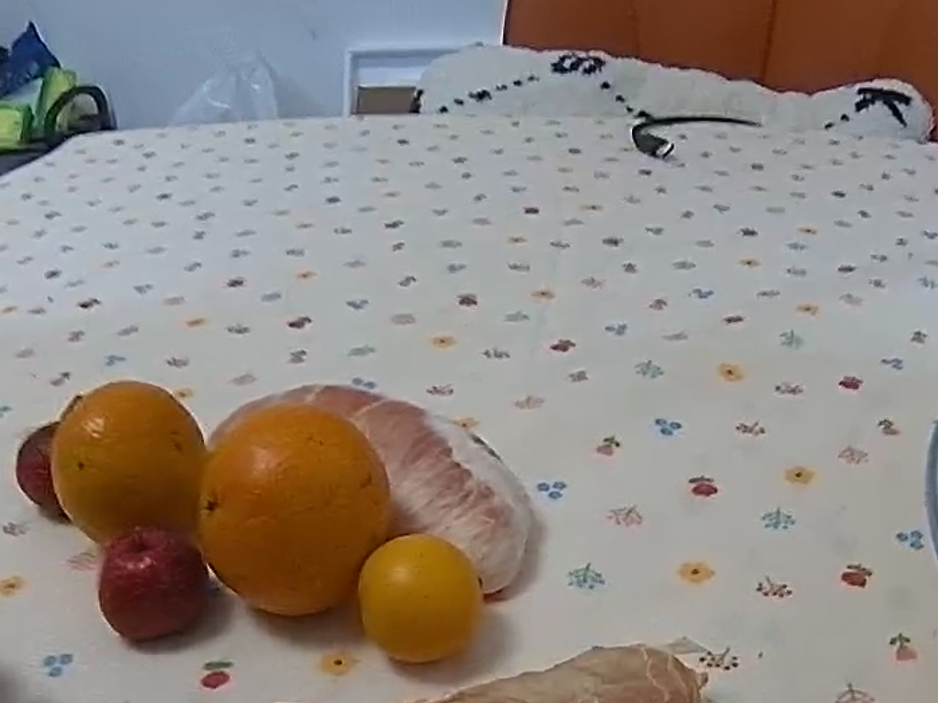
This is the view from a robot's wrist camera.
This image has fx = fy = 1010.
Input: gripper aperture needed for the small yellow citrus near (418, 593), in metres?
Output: 0.024 metres
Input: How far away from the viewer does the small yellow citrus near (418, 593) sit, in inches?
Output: 7.5 inches
